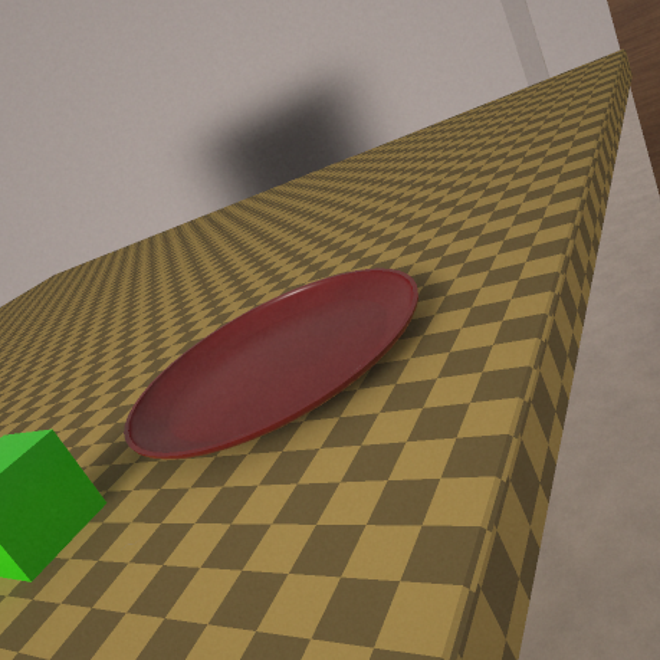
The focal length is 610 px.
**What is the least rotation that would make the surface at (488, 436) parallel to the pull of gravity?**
90 deg.

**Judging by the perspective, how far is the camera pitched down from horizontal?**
21 deg.

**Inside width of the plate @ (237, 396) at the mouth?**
13.7 centimeters.

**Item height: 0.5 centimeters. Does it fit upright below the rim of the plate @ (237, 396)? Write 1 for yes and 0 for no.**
1

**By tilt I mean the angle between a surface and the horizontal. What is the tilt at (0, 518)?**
90 deg.

